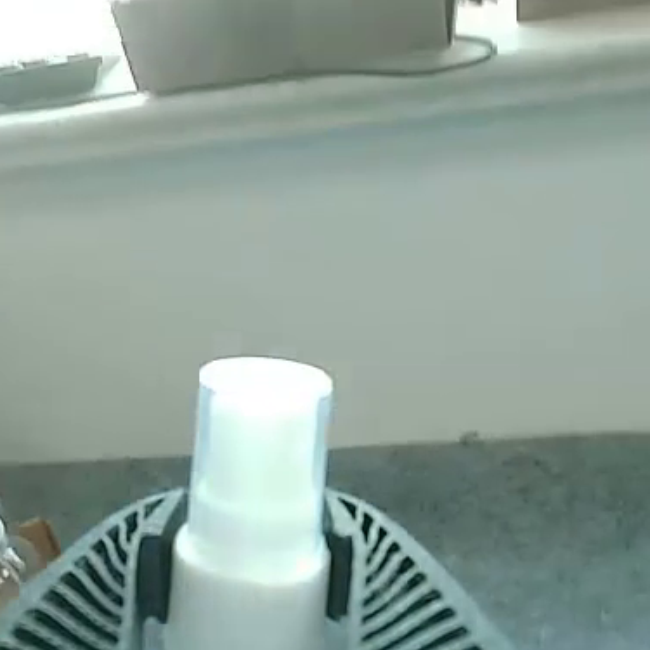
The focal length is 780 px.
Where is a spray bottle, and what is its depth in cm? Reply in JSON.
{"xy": [252, 559], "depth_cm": 11.2}
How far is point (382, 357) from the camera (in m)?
0.537
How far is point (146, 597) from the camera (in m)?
0.113
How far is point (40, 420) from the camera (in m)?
0.612
